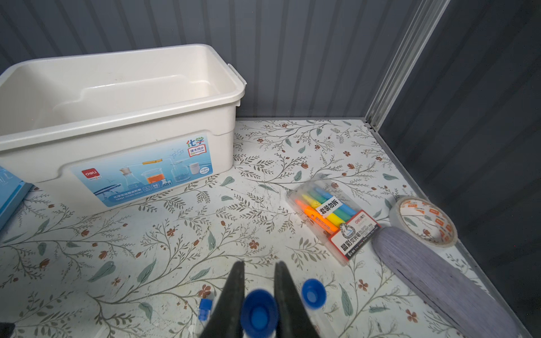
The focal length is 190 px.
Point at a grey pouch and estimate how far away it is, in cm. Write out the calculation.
Position in the image: (459, 300)
Edges: (429, 305), (458, 270)
Span in pixels = sqrt((458 - 429)^2 + (305 - 270)^2) = 45 px
Real span ≈ 6.0 cm
Depth = focal length * real span / span in pixels = 190 * 6.0 / 45 = 25.3 cm
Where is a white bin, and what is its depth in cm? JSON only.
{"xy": [117, 126], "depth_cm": 22.5}
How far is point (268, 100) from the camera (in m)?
0.547
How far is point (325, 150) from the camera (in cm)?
46.4
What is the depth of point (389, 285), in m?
0.274
